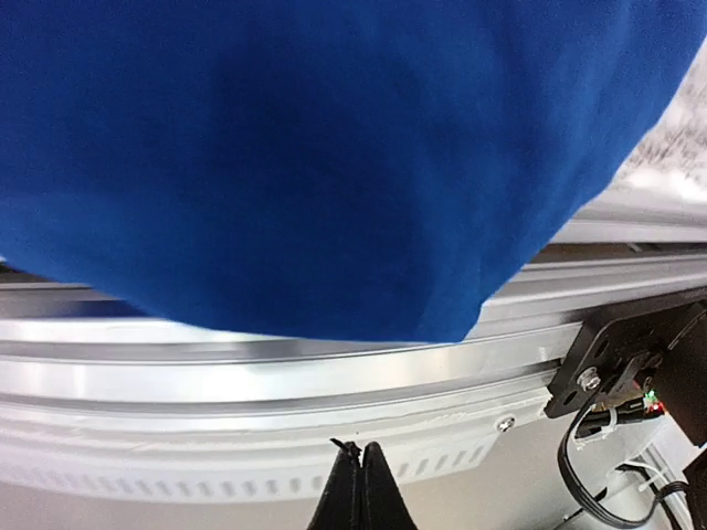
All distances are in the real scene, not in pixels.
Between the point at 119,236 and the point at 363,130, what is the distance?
0.053 metres

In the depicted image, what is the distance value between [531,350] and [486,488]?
0.493 ft

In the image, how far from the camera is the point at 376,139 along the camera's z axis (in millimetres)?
65

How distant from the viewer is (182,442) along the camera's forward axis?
0.417 feet

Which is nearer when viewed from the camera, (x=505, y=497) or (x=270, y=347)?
(x=270, y=347)

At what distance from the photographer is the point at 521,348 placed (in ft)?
0.451

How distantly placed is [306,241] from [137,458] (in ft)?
0.434

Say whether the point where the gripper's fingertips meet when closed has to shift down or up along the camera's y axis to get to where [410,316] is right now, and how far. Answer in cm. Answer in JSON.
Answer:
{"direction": "up", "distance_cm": 3.9}

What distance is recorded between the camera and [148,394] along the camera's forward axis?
0.110 m

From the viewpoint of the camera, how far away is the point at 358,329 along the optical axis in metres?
0.099

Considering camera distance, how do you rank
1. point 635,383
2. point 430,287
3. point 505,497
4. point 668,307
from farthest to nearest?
point 505,497, point 635,383, point 668,307, point 430,287

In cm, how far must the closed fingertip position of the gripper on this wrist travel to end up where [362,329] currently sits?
3.6

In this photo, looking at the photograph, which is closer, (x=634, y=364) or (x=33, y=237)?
(x=33, y=237)

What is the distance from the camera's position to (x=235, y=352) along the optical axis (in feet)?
0.353

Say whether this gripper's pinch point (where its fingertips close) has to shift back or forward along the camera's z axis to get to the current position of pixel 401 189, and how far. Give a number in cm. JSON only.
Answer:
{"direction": "back", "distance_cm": 2.1}

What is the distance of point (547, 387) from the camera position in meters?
0.163

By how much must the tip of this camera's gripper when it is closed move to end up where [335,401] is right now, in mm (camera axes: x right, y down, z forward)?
(-8, -3, 36)

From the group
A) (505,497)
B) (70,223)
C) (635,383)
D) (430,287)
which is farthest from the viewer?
(505,497)

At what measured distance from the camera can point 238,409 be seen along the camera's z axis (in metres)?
0.122

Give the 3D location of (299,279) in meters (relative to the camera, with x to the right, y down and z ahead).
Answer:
(-0.012, 0.004, 0.085)

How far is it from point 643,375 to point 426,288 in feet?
0.587

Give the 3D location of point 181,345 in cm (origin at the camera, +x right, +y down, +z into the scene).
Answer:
(-5.1, 2.4, 10.2)

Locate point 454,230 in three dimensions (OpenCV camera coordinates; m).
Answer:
(0.022, -0.007, 0.081)

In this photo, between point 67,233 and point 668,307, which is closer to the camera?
point 67,233

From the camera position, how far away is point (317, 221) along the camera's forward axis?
77 millimetres

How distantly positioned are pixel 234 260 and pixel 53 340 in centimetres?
7.5
